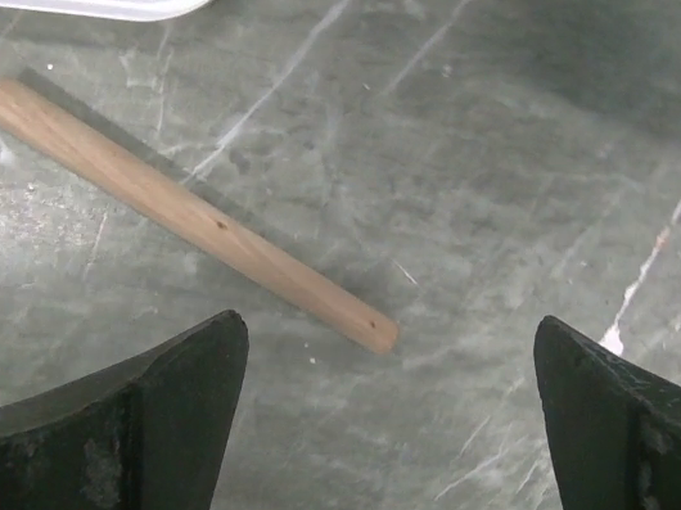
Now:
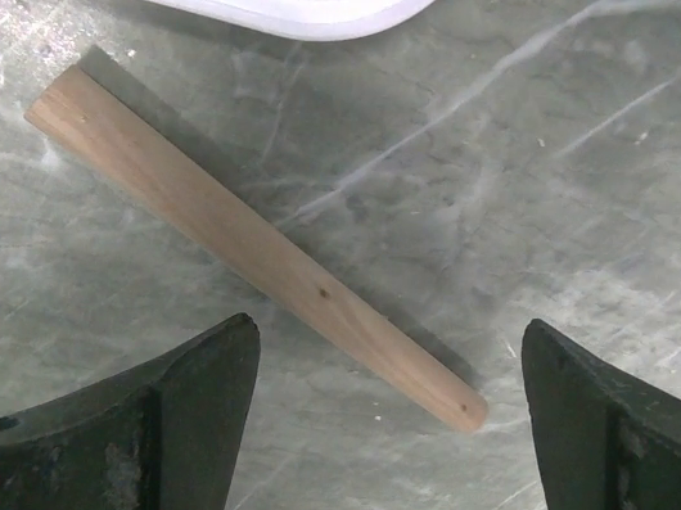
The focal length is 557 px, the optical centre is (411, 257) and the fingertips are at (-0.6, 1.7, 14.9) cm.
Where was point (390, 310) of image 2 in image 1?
[293, 249]
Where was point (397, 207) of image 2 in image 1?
[270, 156]
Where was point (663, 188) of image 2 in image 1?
[483, 108]
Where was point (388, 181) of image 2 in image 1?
[257, 135]
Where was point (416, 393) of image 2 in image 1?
[345, 331]
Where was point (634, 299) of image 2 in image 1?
[501, 213]
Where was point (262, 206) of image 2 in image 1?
[167, 170]
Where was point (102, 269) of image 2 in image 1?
[54, 241]
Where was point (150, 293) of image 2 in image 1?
[96, 258]
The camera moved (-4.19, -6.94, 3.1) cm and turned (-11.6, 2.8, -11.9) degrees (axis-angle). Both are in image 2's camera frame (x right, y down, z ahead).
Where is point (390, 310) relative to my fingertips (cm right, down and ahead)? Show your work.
Same point in image 1: (293, 249)
Lens distortion: small
Corrected for the turn = (293, 249) rotated by (11.6, -2.8, 11.9) degrees = (277, 106)
Shift in y = 106 - 310 = -204 px
Pixels from centre = 106 - 257 = -151 px
Depth = (focal length * move down - pixels from centre * move ahead) / shift = (557 * (-6.94) - (-151) * 3.1) / (-204) = (-3865.58 - (-468.1)) / (-204) = -3397.48 / (-204) = 16.7 cm
Right of the camera = (x - centre x) * depth / focal length = (390 - 411) * 16.7 / 557 = -0.6 cm
Down from the camera = (y - centre y) * depth / focal length = (310 - 257) * 16.7 / 557 = 1.6 cm
From the fingertips = (right, down, depth) - fingertips = (-0.6, 1.6, 16.7) - (-0.6, 1.7, 14.9) = (0.0, -0.1, 1.8) cm
Between the fingers? maybe
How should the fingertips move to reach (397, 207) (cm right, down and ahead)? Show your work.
Same point in image 1: (270, 156)
Lens distortion: small
Corrected for the turn = (270, 156) rotated by (11.6, -2.8, 11.9) degrees = (269, -1)
Shift in y = -1 - 207 = -208 px
Pixels from centre = -1 - 257 = -258 px
Depth = (focal length * move down - pixels from centre * move ahead) / shift = (557 * (-6.94) - (-258) * 3.1) / (-208) = (-3865.58 - (-799.8)) / (-208) = -3065.78 / (-208) = 14.7 cm
Right of the camera = (x - centre x) * depth / focal length = (397 - 411) * 14.7 / 557 = -0.4 cm
Down from the camera = (y - centre y) * depth / focal length = (207 - 257) * 14.7 / 557 = -1.3 cm
From the fingertips = (right, down, depth) - fingertips = (-0.4, -1.3, 14.7) - (-0.6, 1.7, 14.9) = (0.2, -3.0, -0.2) cm
Between the fingers? no
